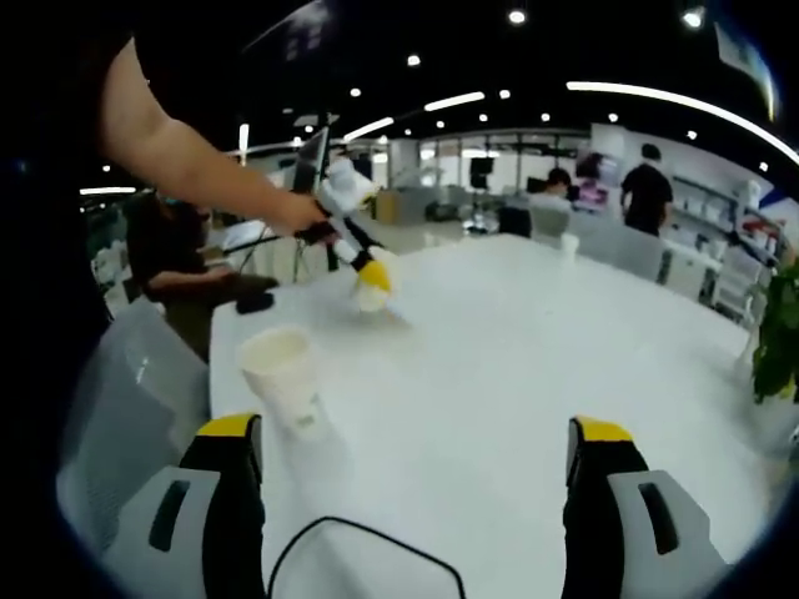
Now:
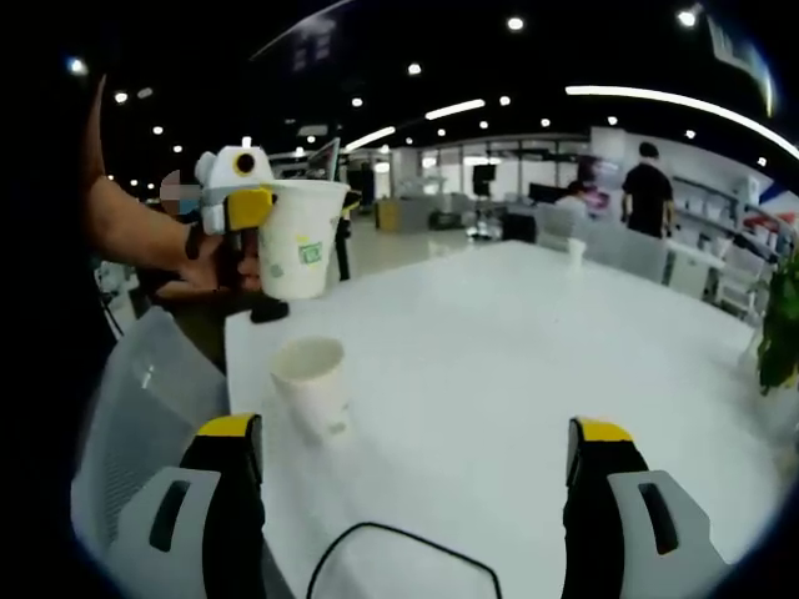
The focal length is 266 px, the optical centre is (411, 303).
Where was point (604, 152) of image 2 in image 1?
[605, 149]
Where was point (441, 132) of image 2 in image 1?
[440, 124]
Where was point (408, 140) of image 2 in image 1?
[407, 131]
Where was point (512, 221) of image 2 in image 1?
[509, 215]
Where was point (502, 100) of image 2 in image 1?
[502, 93]
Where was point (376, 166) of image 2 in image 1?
[374, 157]
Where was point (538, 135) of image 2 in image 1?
[538, 129]
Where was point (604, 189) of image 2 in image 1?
[603, 185]
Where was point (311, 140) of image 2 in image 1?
[309, 130]
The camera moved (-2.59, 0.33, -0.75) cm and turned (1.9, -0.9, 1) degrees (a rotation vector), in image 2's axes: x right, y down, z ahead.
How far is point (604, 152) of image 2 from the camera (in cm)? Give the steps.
Match in image 1: (605, 149)
Lens distortion: too large to triangulate
Depth by eye: about 328.7 cm
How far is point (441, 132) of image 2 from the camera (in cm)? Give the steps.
Match in image 1: (440, 124)
Lens distortion: too large to triangulate
Depth by eye: about 543.0 cm
